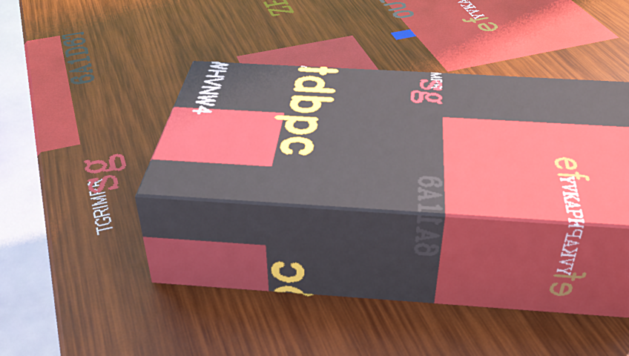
Point column 432, row 157 has a depth from the camera of 27.9cm.
From the viewpoint, point column 107, row 15 is farther than point column 156, row 227 by approximately 17.8cm.
Point column 430, row 277 appears at a camera distance of 27.5cm.
Relative to the camera, point column 182, row 248 sits at a depth of 27.9cm.
